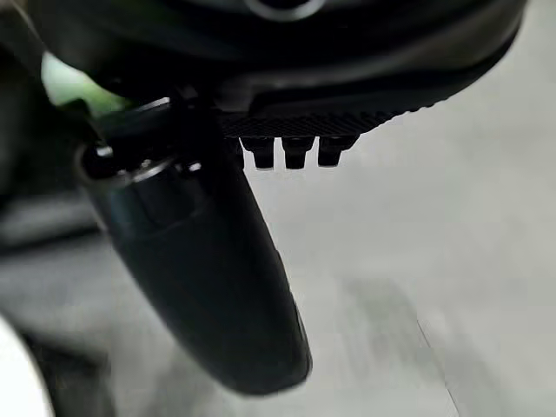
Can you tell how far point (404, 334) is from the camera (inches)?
Approximately 23.8 in.
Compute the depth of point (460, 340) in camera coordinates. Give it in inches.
Approximately 23.1 in.
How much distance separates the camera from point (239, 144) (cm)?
Approximately 12.8 cm.
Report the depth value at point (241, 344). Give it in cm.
Approximately 7.2 cm.
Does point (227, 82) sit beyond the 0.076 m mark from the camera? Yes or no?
No.
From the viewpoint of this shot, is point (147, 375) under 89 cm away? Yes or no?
Yes.
